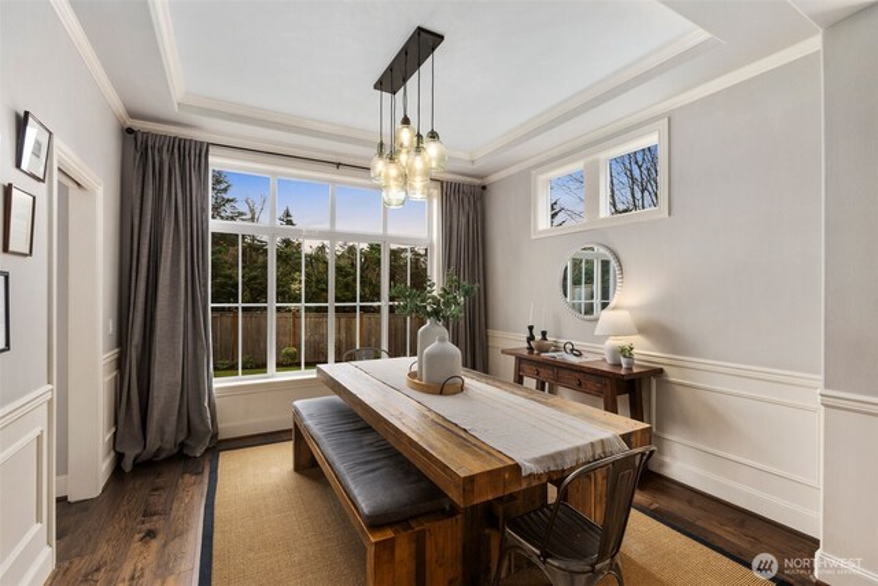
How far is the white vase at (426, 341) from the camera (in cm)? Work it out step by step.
Edges: (445, 328), (417, 376)
Physical span ≈ 33.6 cm
Apparent span = √((445 − 417)² + (376 − 328)²) = 56 px
Focal length ≈ 420 px
Distance = focal length × physical span ÷ apparent span = 420 × 33.6 ÷ 56 = 252.0 cm
